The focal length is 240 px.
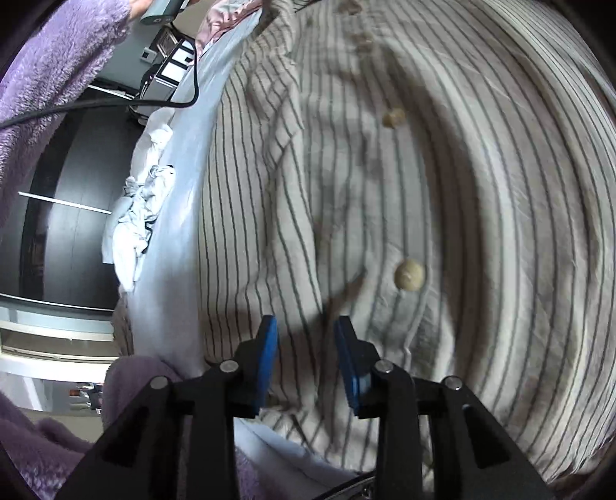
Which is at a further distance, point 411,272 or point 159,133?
point 159,133

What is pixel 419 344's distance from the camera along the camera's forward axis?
0.101 meters

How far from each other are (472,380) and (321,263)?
0.358ft

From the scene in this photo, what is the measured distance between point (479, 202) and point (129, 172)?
184.4cm

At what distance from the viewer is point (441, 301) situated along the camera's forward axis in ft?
0.325

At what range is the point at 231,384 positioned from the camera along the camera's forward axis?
7.0 cm

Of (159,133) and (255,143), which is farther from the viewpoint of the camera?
(159,133)

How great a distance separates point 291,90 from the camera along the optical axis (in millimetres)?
180

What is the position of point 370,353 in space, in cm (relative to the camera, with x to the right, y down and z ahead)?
(2.5, 3.5, 8.6)

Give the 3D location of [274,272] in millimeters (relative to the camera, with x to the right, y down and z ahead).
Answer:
(-20, 7, 155)

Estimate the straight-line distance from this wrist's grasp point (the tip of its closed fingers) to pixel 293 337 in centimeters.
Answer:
2.0

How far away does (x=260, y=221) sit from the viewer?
17.9cm

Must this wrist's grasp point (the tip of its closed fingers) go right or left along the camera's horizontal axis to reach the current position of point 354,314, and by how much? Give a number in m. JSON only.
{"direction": "right", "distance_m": 0.025}

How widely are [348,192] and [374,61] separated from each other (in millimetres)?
113

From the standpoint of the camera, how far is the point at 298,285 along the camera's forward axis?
145 mm

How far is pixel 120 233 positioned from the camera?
1.379 feet

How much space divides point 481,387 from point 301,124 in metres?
0.208

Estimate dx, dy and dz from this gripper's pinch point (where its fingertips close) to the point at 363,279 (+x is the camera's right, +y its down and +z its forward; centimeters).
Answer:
(3.0, -2.7, -0.2)

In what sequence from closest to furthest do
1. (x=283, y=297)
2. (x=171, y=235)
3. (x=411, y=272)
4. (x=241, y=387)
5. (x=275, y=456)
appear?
(x=241, y=387), (x=411, y=272), (x=283, y=297), (x=275, y=456), (x=171, y=235)

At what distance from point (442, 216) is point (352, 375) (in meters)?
0.084

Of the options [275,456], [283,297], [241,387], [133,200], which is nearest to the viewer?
[241,387]

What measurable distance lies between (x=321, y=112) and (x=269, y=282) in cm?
13.1

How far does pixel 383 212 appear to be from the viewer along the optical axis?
0.403ft

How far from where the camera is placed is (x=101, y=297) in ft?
3.949

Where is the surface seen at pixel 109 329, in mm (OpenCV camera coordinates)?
(-1381, 469, 1210)

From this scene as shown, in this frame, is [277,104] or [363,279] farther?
[277,104]

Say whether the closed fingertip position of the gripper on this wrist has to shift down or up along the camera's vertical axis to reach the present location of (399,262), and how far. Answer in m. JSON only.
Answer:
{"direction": "up", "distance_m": 0.036}
